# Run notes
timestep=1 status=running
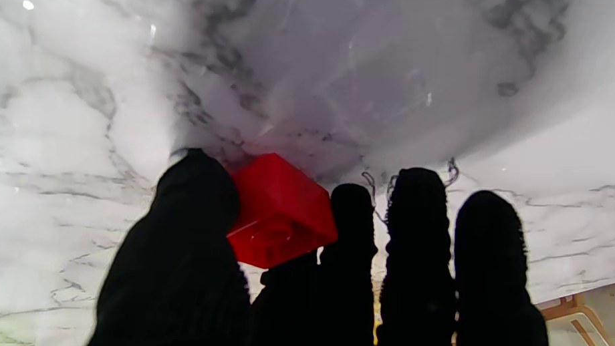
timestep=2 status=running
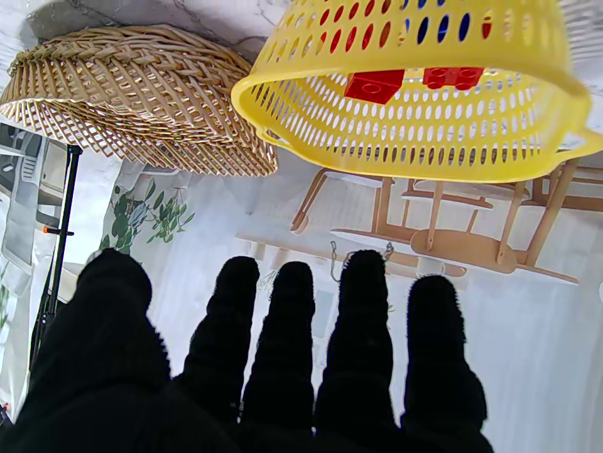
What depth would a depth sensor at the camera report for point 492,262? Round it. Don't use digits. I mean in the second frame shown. Sixty-five centimetres
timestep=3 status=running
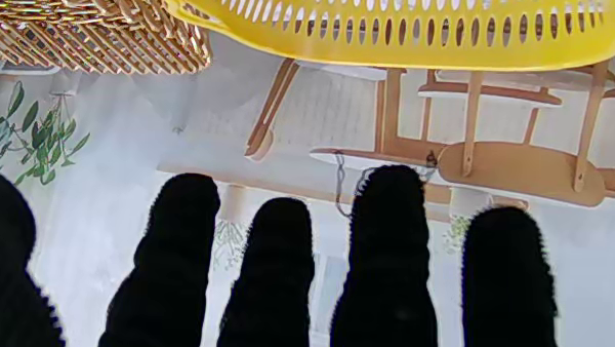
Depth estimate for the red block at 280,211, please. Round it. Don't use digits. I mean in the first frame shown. Ten centimetres
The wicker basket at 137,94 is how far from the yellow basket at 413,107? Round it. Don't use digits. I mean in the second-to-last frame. Twenty centimetres
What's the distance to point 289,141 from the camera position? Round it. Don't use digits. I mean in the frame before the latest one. Twenty-five centimetres
